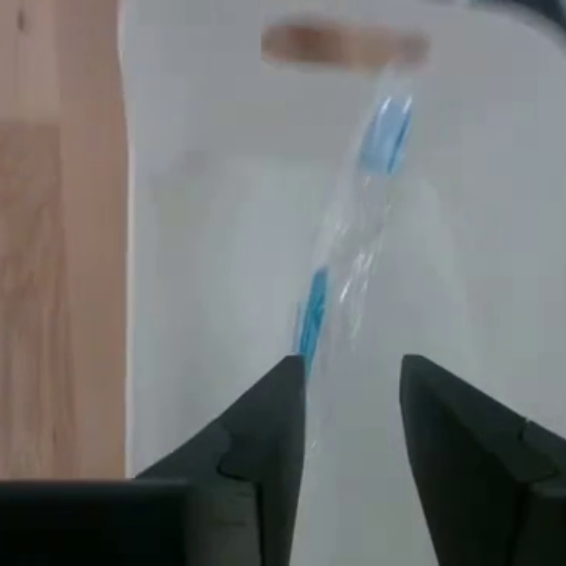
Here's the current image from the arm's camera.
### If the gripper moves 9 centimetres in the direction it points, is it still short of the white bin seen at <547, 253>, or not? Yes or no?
yes

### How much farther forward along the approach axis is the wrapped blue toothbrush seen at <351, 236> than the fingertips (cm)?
11.8 centimetres

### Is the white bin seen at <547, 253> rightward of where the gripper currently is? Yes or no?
yes

